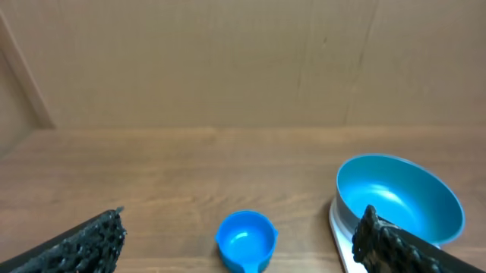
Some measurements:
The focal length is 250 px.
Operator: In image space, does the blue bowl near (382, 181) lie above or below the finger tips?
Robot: Above.
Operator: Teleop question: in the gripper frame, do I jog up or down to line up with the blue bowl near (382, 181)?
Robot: Down.
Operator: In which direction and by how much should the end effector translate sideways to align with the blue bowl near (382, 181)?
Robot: Right 24.6cm.
